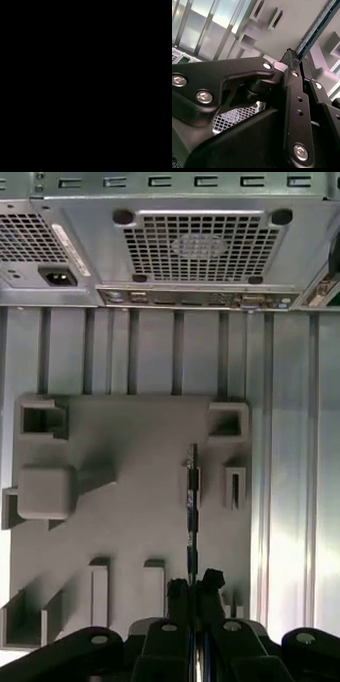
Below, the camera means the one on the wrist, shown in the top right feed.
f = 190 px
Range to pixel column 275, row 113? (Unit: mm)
90 millimetres
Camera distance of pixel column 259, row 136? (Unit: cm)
7 centimetres
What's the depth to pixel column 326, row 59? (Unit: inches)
14 inches
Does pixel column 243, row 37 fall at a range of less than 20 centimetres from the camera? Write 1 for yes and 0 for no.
0
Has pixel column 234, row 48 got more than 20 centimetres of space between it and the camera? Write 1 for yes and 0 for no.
1
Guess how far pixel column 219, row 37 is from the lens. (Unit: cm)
37 centimetres
